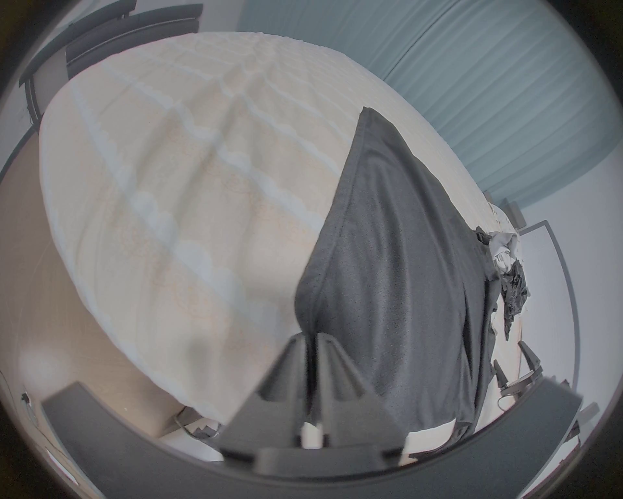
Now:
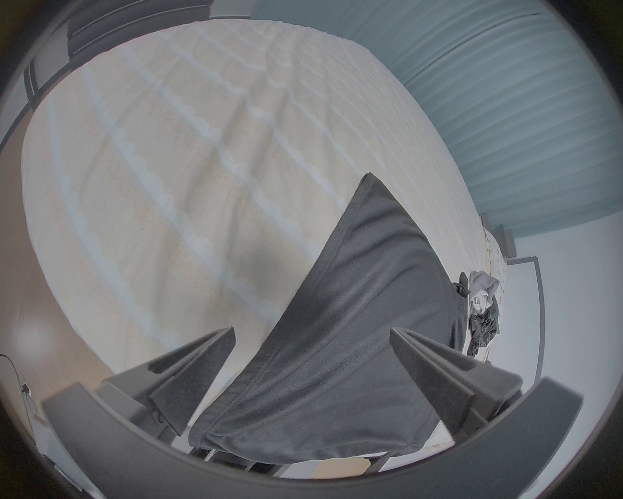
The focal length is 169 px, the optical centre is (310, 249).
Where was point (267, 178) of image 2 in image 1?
[262, 101]
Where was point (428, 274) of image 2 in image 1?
[442, 207]
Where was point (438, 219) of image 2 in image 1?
[438, 171]
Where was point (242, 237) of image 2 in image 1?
[239, 127]
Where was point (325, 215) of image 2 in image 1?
[319, 128]
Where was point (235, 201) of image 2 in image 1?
[234, 108]
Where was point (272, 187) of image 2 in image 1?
[267, 106]
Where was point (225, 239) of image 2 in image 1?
[223, 126]
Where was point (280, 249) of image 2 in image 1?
[276, 139]
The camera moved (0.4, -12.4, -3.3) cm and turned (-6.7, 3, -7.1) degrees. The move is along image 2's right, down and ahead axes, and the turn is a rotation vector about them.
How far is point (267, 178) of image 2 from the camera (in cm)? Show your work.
Same point in image 1: (262, 101)
Lens distortion: too large to triangulate
Estimated depth ≈ 16.3 cm
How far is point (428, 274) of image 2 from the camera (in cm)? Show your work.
Same point in image 1: (442, 207)
Lens distortion: too large to triangulate
Estimated depth ≈ 28.8 cm
